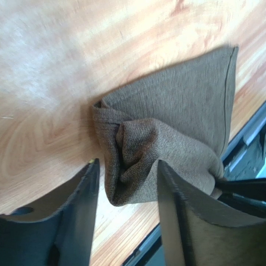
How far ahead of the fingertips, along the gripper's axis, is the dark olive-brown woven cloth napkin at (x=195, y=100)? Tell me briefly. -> 10.5 centimeters or so.
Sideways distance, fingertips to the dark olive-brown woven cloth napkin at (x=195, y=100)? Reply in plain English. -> Roughly 6.7 centimeters right for the dark olive-brown woven cloth napkin at (x=195, y=100).
